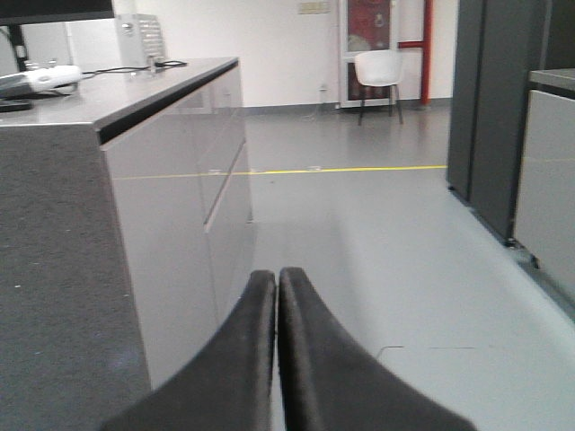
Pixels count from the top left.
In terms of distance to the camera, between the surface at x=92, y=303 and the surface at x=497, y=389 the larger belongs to the surface at x=497, y=389.
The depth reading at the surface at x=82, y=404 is 78 cm.
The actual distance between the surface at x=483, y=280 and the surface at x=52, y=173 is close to 170 cm.
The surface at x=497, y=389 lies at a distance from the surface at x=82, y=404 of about 111 cm.
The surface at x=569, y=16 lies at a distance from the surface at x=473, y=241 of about 103 cm.
